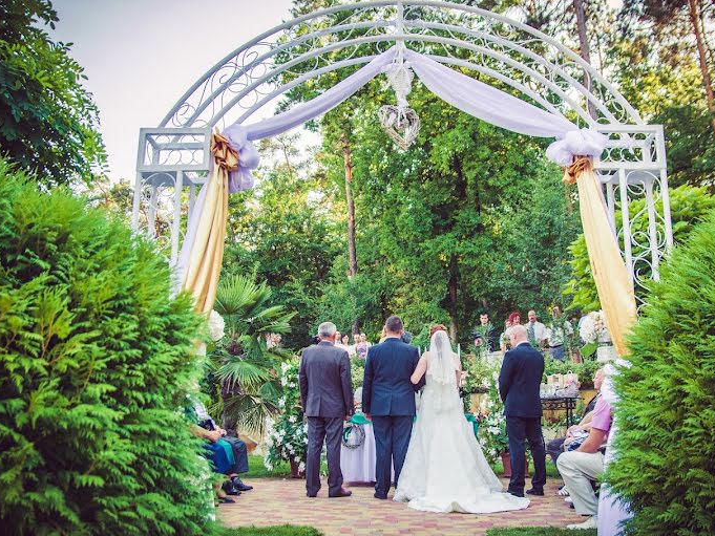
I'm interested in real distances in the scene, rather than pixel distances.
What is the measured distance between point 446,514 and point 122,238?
4.70 metres

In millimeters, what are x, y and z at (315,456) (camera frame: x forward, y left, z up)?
(7816, 499, -2276)

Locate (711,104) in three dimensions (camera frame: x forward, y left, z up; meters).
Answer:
(13.97, -7.93, 3.67)

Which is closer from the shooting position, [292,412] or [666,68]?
[292,412]

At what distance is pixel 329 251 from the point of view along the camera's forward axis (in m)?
31.9

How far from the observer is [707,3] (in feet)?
50.9

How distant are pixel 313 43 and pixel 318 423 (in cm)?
439

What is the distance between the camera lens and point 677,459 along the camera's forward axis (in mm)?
3035

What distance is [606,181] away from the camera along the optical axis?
661 centimetres

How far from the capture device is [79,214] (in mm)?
3167

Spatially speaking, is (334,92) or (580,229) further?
(580,229)

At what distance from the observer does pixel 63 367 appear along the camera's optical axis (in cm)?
269

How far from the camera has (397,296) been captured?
25.6m

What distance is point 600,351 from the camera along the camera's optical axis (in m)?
8.32

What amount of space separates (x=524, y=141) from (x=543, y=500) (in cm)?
1701

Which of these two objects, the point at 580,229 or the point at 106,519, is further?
the point at 580,229

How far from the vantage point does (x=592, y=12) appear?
691 inches

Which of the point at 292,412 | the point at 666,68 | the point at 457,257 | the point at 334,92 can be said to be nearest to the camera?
the point at 334,92

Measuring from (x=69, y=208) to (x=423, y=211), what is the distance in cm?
1929

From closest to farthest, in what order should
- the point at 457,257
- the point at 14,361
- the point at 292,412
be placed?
the point at 14,361
the point at 292,412
the point at 457,257

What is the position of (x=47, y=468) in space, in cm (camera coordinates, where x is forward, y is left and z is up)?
(267, 124, -81)

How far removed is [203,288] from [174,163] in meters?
1.42

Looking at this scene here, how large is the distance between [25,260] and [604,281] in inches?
188
